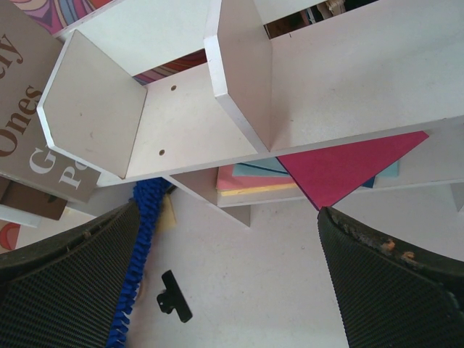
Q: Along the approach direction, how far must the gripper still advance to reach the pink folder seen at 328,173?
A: about 14.9 cm
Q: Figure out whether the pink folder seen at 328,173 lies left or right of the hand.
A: right
